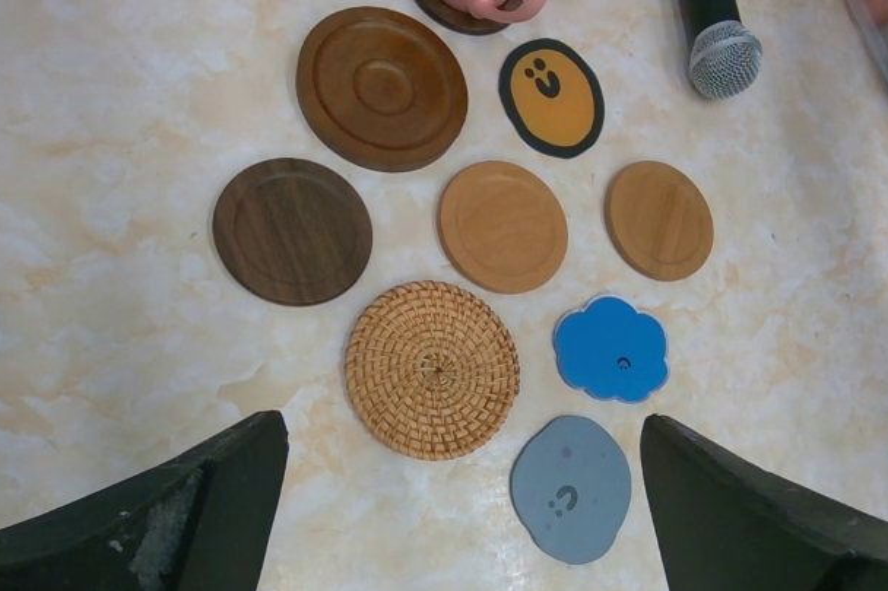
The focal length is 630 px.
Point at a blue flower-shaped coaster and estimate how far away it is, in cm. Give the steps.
Position in the image: (609, 339)
Endpoints: (611, 296), (611, 399)
Apparent span = 399 - 296 = 103 px
Real span ≈ 7.0 cm
Depth = focal length · real span / apparent span = 630 · 7.0 / 103 = 42.8 cm
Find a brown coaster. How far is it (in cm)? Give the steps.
Position in the image: (433, 371)
Endpoints: (352, 331), (509, 410)
Apparent span = √((509 - 352)² + (410 - 331)²) = 176 px
Real span ≈ 10.6 cm
Depth = focal length · real span / apparent span = 630 · 10.6 / 176 = 37.9 cm
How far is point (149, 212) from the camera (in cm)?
34.6
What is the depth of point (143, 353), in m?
0.331
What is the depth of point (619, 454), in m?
0.411
